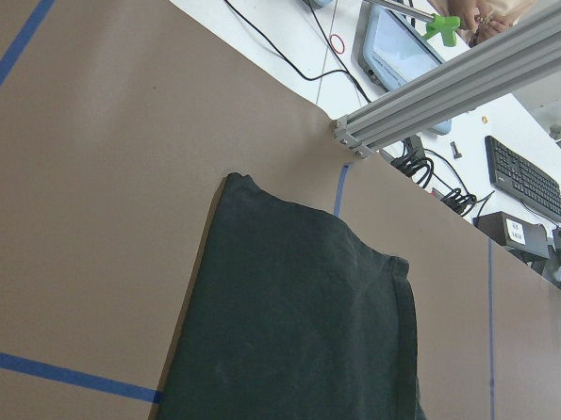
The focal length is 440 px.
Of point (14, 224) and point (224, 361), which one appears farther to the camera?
point (224, 361)

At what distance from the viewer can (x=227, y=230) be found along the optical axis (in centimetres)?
47.1

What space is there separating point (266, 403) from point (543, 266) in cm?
94.3

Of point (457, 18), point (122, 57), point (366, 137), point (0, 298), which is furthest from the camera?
point (457, 18)

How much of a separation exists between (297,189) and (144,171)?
19.9 centimetres

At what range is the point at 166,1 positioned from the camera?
1.635 ft

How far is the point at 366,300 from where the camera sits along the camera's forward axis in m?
0.580

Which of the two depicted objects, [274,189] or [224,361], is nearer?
[224,361]

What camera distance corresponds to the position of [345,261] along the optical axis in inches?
22.48

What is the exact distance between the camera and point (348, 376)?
0.526 m

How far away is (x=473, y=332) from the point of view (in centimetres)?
73.0

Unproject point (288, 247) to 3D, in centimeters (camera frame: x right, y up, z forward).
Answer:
(0.9, -4.4, 51.7)

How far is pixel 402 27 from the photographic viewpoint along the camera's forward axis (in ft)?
3.268

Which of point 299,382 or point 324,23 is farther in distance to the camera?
point 324,23

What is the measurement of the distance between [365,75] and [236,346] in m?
0.657

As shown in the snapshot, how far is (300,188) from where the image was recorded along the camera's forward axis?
559mm

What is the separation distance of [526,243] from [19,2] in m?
1.072

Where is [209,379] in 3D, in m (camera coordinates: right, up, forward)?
(-0.067, -0.161, 0.417)

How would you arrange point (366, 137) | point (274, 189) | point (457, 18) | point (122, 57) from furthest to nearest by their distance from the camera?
point (457, 18)
point (366, 137)
point (274, 189)
point (122, 57)

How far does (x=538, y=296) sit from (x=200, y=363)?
0.799 metres

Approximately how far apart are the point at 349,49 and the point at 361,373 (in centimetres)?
63.5

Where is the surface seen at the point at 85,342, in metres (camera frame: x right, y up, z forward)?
(-0.160, -0.109, 0.359)

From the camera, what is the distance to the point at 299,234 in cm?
53.2
